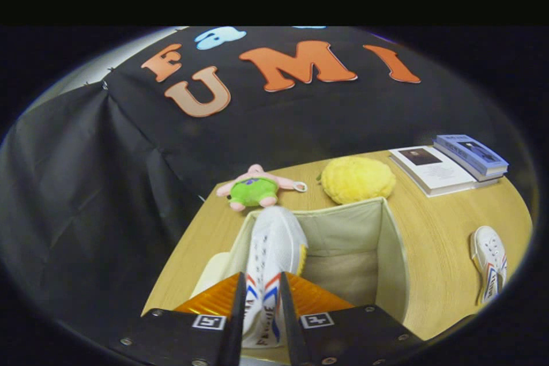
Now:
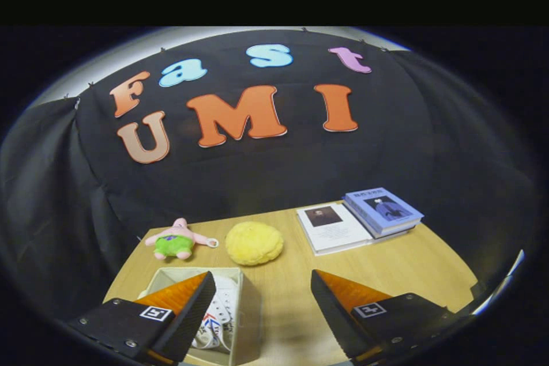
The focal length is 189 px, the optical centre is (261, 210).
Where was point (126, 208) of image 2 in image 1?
[187, 166]
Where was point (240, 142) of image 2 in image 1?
[310, 85]
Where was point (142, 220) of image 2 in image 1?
[205, 178]
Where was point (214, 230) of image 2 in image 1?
[297, 175]
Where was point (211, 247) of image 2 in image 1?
[300, 192]
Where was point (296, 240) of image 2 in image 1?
[400, 180]
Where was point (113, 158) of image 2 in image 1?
[164, 119]
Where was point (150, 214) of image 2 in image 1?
[213, 172]
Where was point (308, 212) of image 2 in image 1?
[403, 152]
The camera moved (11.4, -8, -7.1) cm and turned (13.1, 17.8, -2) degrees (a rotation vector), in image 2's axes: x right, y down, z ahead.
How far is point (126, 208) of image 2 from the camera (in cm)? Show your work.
Same point in image 1: (187, 166)
Lens distortion: too large to triangulate
Estimated depth ≈ 92.3 cm
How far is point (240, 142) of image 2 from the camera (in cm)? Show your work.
Same point in image 1: (310, 85)
Lens distortion: too large to triangulate
Estimated depth ≈ 73.4 cm
